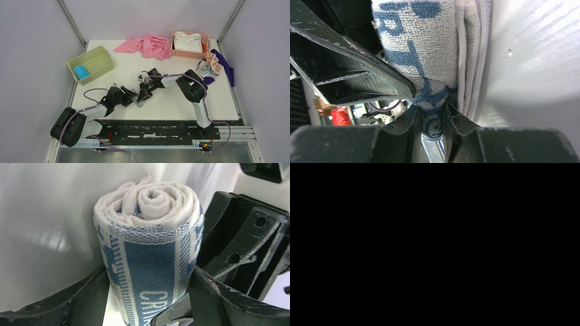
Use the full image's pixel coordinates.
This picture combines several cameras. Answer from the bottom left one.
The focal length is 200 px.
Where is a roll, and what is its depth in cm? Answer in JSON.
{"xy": [149, 234], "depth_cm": 9.4}
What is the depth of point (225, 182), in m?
0.30
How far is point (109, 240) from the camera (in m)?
0.10
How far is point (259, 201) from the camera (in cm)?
17.0
